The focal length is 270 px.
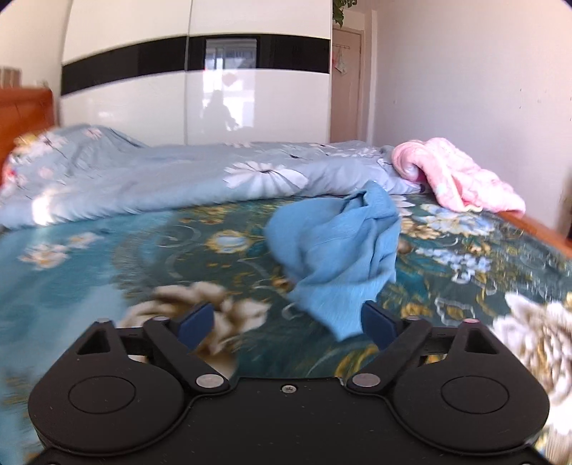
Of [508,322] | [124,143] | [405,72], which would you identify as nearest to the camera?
[508,322]

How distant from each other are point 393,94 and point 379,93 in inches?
12.49

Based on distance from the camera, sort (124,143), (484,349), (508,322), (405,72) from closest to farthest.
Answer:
(484,349) → (508,322) → (124,143) → (405,72)

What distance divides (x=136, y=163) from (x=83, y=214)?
0.473 metres

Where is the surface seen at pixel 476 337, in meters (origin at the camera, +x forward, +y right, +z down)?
(0.073, 0.065, 0.035)

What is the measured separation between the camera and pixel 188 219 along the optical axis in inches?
19.62

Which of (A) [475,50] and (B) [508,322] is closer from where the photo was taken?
(B) [508,322]

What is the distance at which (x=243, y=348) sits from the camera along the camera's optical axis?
219 millimetres

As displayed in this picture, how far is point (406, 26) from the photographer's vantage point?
78.18 inches

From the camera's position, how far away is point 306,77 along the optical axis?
5.411 feet

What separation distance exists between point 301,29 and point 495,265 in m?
1.928

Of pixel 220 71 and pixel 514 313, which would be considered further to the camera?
pixel 220 71

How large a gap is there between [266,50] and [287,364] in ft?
6.296

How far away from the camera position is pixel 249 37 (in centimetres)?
143.6

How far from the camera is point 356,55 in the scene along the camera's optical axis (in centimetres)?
289.4

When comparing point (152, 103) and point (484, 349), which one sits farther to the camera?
point (152, 103)

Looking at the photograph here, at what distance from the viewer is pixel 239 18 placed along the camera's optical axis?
134.9cm

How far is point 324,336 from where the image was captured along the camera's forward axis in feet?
0.767

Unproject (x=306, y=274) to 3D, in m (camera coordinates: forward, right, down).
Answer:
(0.270, 0.015, 0.037)

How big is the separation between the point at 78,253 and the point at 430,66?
280.9cm

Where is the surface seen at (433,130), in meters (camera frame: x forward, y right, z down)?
(2.096, 1.327, -1.016)

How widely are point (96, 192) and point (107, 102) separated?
1446mm

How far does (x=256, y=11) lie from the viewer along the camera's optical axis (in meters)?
1.345
